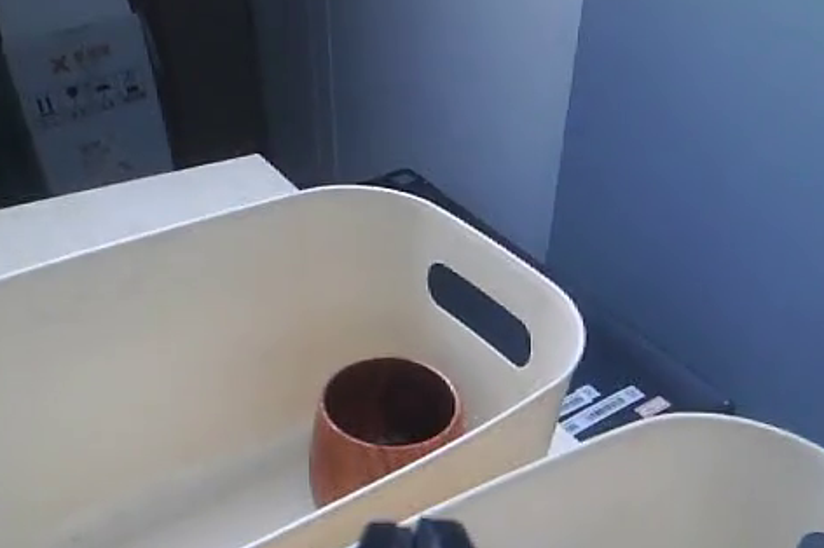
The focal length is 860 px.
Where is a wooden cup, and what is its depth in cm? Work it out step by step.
Pixel: (386, 430)
Edges: (309, 450), (446, 380)
Span in the image = √((446 - 309)² + (450 - 380)²) = 154 px
Physical span ≈ 7.2 cm
Depth = focal length · physical span / span in the image = 860 · 7.2 / 154 = 40.2 cm
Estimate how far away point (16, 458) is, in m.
0.374
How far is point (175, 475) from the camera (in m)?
0.441
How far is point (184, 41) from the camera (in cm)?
149.6
